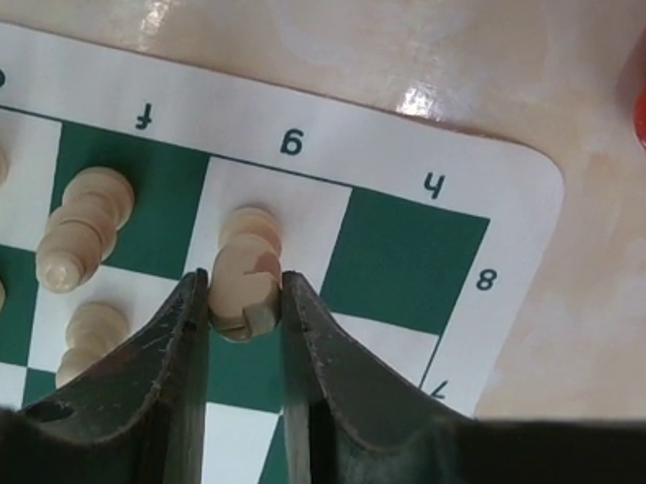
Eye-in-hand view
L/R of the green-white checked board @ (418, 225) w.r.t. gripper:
Right
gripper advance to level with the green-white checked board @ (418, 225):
0.023 m
